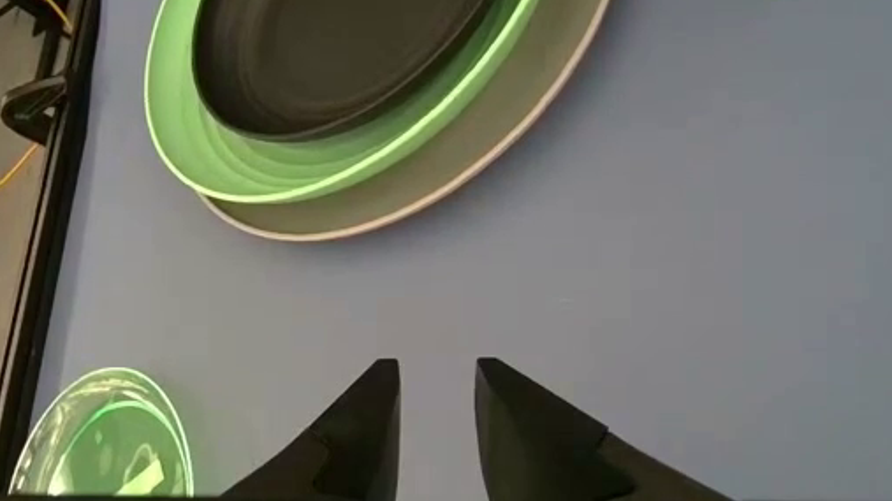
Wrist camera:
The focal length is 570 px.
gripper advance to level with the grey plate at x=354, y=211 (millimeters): 162
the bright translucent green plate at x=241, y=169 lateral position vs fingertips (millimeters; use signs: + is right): -84
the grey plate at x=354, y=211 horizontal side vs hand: left
